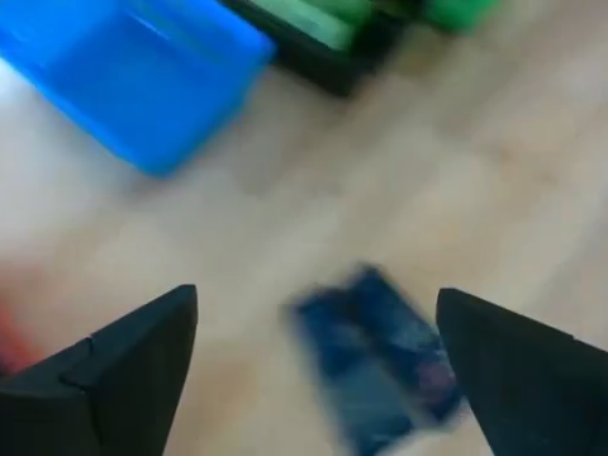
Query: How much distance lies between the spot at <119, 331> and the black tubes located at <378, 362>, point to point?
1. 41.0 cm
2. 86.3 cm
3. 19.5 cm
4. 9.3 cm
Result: 3
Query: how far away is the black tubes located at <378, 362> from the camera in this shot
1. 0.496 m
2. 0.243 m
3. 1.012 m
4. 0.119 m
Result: 2
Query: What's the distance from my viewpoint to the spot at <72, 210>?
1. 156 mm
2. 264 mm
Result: 2
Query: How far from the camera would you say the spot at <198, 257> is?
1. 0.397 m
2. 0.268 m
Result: 2
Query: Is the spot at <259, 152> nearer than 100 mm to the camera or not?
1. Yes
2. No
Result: 2
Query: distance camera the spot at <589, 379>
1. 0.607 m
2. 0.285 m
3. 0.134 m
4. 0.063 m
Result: 4
